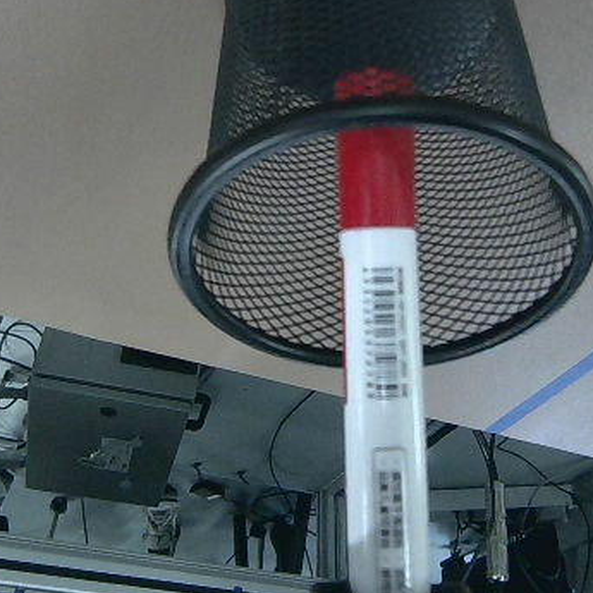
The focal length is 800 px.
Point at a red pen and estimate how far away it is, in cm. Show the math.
Position in the image: (377, 299)
Opposite edges: (345, 369), (422, 367)
Span in the image = √((422 − 345)² + (369 − 367)²) = 77 px
True span ≈ 1.4 cm
Depth = focal length × true span / span in the image = 800 × 1.4 / 77 = 14.5 cm
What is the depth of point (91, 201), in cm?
31.3
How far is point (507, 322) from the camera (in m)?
0.218
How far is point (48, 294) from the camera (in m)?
0.359
